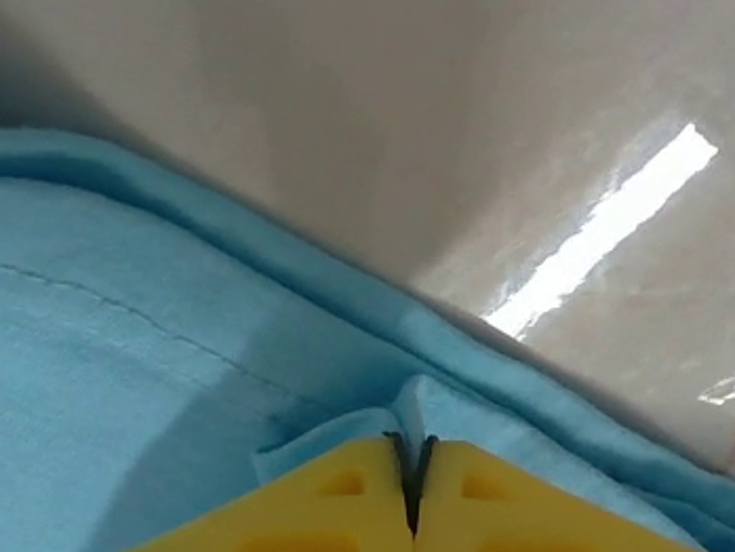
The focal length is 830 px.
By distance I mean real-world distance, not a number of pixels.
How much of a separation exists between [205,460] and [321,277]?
3.5 centimetres

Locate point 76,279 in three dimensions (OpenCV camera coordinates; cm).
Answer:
(-3.2, 0.0, 9.4)

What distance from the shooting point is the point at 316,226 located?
9.7 cm

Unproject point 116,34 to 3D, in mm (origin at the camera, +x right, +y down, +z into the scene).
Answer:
(-25, -24, 82)

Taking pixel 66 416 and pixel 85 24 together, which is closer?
pixel 85 24

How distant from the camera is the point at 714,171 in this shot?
3.53 inches

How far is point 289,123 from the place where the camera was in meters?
0.09

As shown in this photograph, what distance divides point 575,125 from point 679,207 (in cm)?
1.7

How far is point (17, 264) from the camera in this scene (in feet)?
0.30

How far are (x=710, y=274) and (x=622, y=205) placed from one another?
0.02m

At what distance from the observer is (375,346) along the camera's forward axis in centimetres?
10.1

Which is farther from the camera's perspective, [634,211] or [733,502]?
[733,502]

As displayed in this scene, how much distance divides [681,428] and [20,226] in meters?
0.09

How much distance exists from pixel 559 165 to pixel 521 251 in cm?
1.3

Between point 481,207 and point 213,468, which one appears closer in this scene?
point 481,207

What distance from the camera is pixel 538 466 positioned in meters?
0.11

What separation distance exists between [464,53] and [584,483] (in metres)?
0.06

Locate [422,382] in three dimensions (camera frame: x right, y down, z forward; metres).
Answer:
(0.007, 0.013, 0.104)

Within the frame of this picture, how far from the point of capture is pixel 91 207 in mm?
89

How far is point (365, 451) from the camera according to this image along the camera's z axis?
3.51 inches

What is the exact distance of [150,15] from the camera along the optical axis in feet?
0.26
